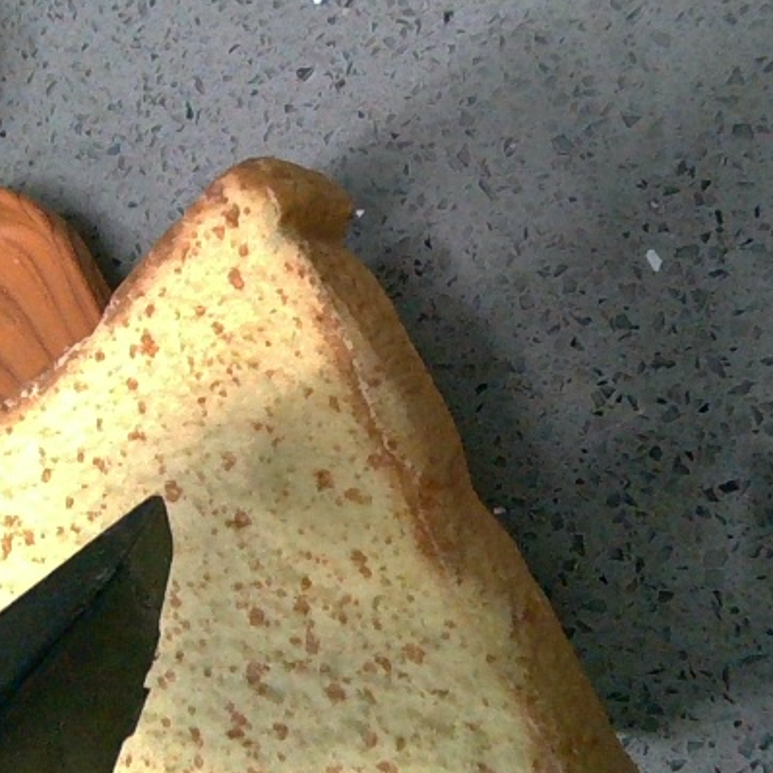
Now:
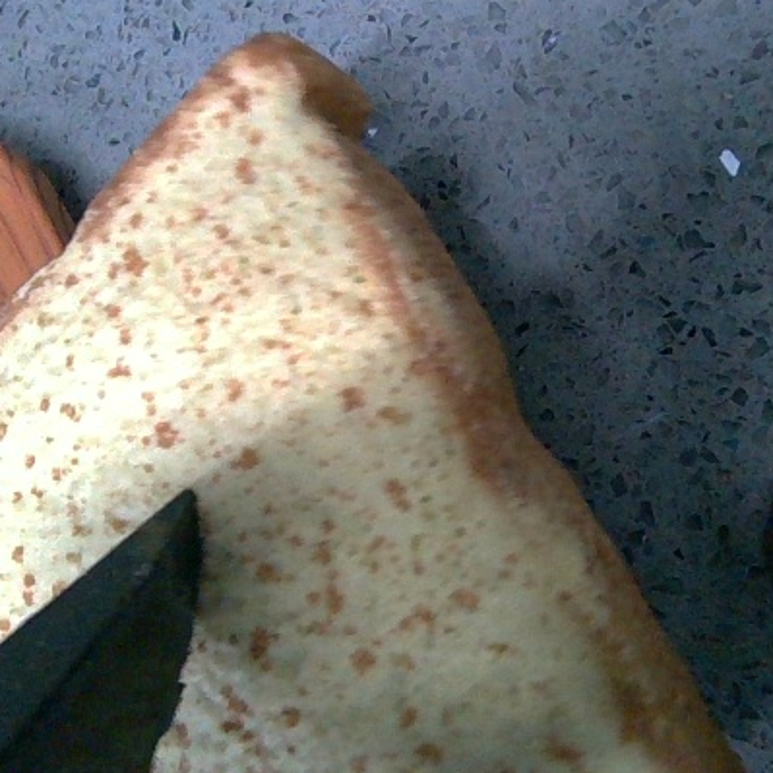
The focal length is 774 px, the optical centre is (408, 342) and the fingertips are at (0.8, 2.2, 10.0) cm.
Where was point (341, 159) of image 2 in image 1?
[313, 276]
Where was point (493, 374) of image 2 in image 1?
[441, 461]
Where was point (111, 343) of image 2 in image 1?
[131, 412]
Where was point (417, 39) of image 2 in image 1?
[399, 136]
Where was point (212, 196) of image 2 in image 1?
[210, 297]
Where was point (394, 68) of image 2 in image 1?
[379, 160]
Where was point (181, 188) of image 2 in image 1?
[185, 288]
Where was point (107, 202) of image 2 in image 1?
[127, 293]
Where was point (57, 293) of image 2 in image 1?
[88, 365]
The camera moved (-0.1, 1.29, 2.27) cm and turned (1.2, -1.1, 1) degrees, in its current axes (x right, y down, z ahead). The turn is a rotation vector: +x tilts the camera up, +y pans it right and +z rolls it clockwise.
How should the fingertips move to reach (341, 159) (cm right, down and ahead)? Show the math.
In image 1: (313, 276)
Lens distortion: small
With the camera's turn undone = (313, 276) rotated by (-1.2, 1.1, -1) degrees = (327, 294)
Disparity in y = 294 - 159 = 135 px
Pixels from centre = 294 - 342 = -48 px
Depth = (focal length × move down - pixels from centre × move ahead) / disparity = (774 × 1.29 - (-48) × 2.27) / 135 = (998.46 - (-108.96)) / 135 = 1107.42 / 135 = 8.2 cm
Right of the camera = (x - centre x) × depth / focal length = (341 - 408) × 8.2 / 774 = -0.7 cm
Down from the camera = (y - centre y) × depth / focal length = (159 - 342) × 8.2 / 774 = -1.9 cm
Offset = (right, down, depth) - fingertips = (-0.7, -1.9, 8.2) - (0.8, 2.2, 10.0) = (-1.5, -4.1, -1.8) cm
Would closing now pinch that exact spot? no
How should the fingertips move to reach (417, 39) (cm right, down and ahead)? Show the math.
In image 1: (399, 136)
Lens distortion: small
With the camera's turn undone = (399, 136) rotated by (-1.2, 1.1, -1) degrees = (410, 153)
Disparity in y = 153 - 39 = 114 px
Pixels from centre = 153 - 342 = -189 px
Depth = (focal length × move down - pixels from centre × move ahead) / disparity = (774 × 1.29 - (-189) × 2.27) / 114 = (998.46 - (-429.03)) / 114 = 1427.49 / 114 = 12.5 cm
Right of the camera = (x - centre x) × depth / focal length = (417 - 408) × 12.5 / 774 = 0.1 cm
Down from the camera = (y - centre y) × depth / focal length = (39 - 342) × 12.5 / 774 = -4.9 cm
Offset = (right, down, depth) - fingertips = (0.1, -4.9, 12.5) - (0.8, 2.2, 10.0) = (-0.7, -7.1, 2.5) cm
Would closing now pinch that exact spot? no
